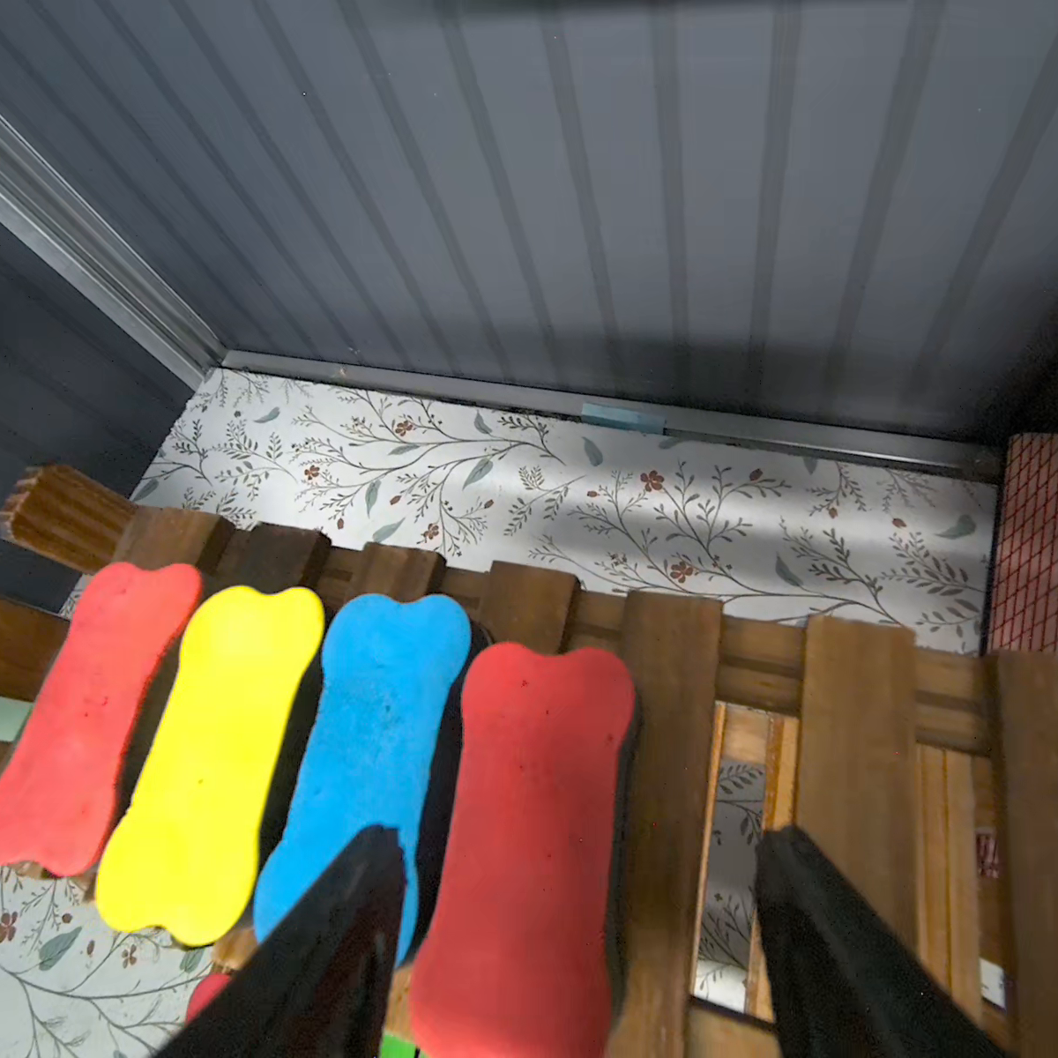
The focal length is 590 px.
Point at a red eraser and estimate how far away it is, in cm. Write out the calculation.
Position in the image: (508, 975)
Edges: (446, 848), (613, 860)
Size in the image = sqrt((613 - 446)**2 + (860 - 848)**2) = 167 px
True size ~ 3.3 cm
Distance from the camera = focal length * true size / size in the image = 590 * 3.3 / 167 = 11.7 cm
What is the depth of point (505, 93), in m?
0.32
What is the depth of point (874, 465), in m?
0.45
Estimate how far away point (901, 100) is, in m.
0.27
